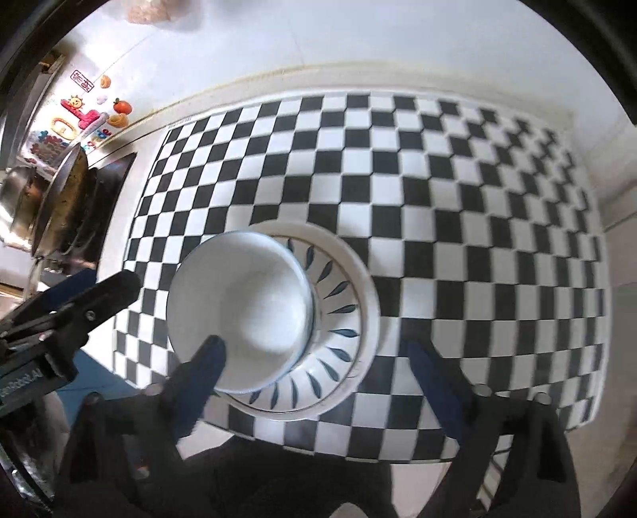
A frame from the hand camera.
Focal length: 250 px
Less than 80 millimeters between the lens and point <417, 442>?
no
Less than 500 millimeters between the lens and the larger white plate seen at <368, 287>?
yes
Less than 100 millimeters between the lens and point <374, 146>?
no
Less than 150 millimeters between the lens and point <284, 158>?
no
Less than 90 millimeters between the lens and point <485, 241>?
no
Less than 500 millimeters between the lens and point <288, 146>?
yes
